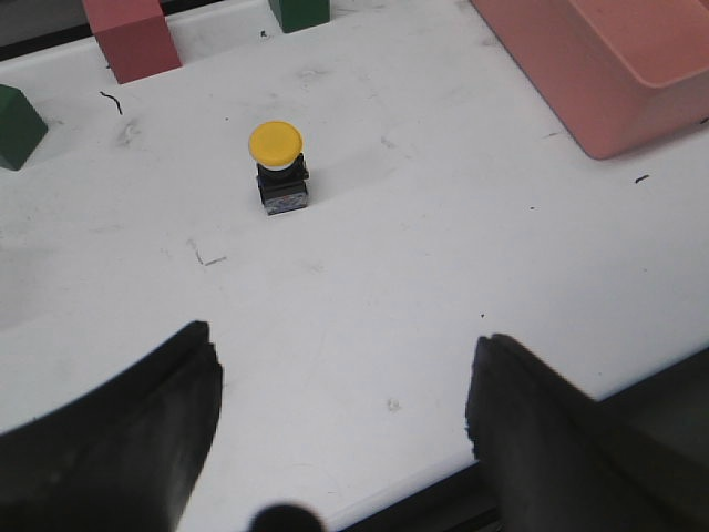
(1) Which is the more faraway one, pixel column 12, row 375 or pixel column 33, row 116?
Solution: Pixel column 33, row 116 is more distant.
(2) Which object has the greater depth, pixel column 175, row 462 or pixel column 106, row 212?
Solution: It's pixel column 106, row 212.
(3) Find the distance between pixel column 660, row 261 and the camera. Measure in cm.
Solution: The camera is 42.8 centimetres from pixel column 660, row 261.
